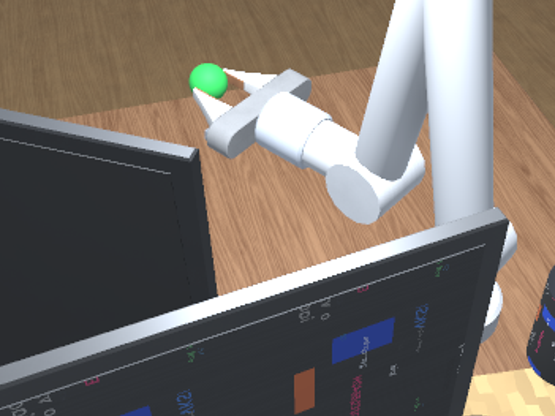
Please tell me the depth of the ball at (209, 79) as seen from the camera.
[1] 85.4cm [2] 60.8cm
Answer: 1
Please tell me the depth of the point at (222, 18) as seen from the camera.
[1] 254.2cm [2] 481.0cm
Answer: 1
Please tell me the depth of the point at (422, 189) as seen from the camera.
[1] 92.1cm [2] 132.4cm
Answer: 1
Please tell me the depth of the point at (103, 139) as seen from the camera.
[1] 18.2cm [2] 32.1cm
Answer: 2
Please tell me the depth of the point at (350, 344) as seen from the camera.
[1] 14.6cm [2] 116.5cm [3] 58.3cm [4] 29.2cm
Answer: 4
Please tell me the depth of the point at (313, 122) as seen from the camera.
[1] 40.4cm [2] 10.4cm [3] 20.5cm [4] 79.4cm
Answer: 4
